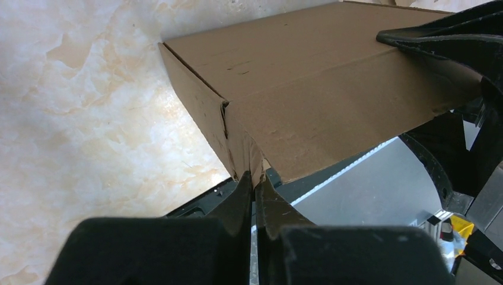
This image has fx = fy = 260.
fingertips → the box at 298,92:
2.3in
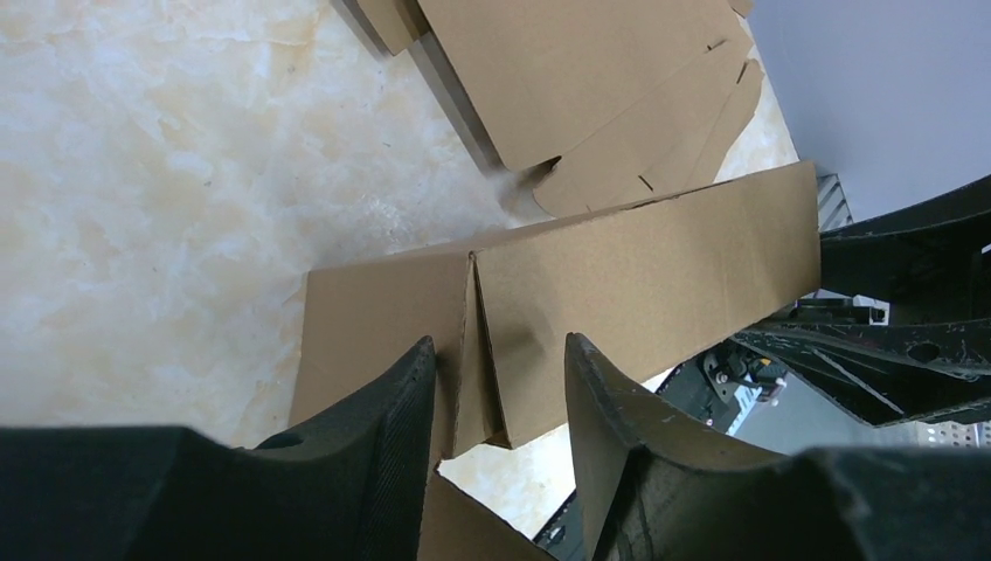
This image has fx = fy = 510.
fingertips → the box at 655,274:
2.5in
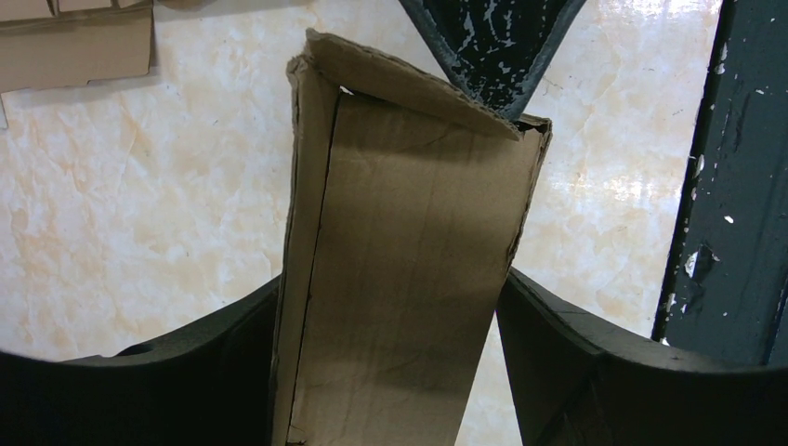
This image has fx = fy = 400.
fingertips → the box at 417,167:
2.1in
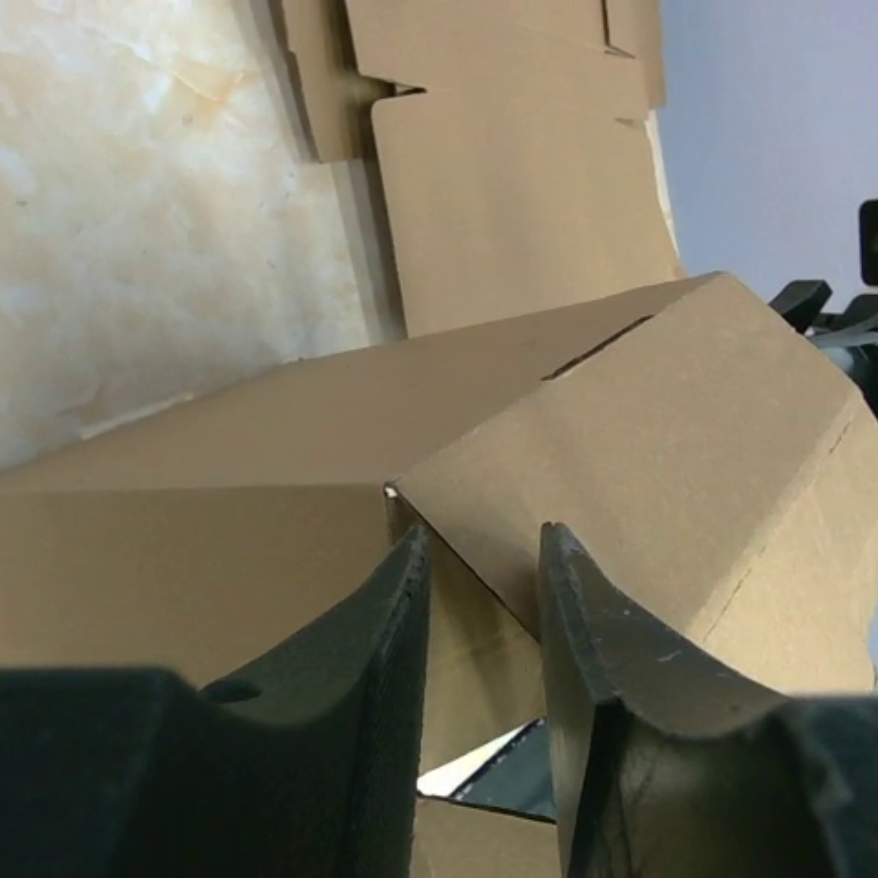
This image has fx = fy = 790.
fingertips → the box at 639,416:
3.2in
